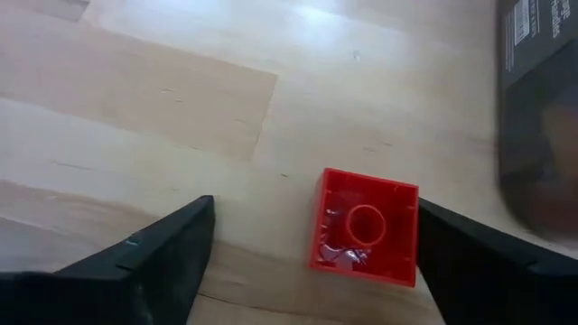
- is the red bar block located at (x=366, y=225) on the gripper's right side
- yes
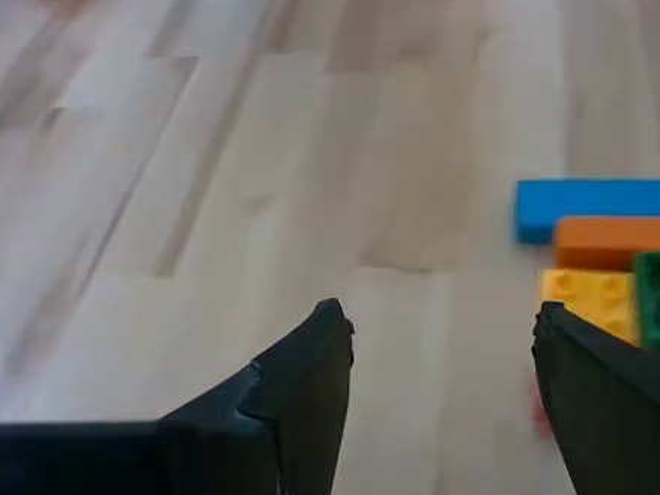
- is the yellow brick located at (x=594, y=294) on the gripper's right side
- yes
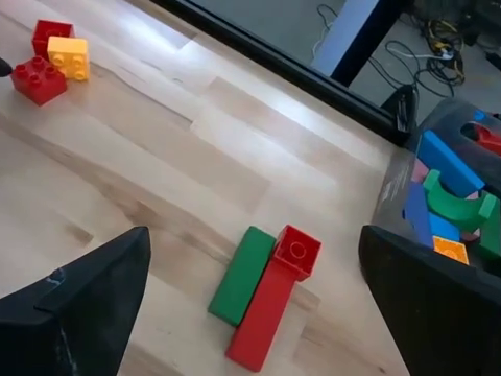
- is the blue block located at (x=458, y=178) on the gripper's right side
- yes
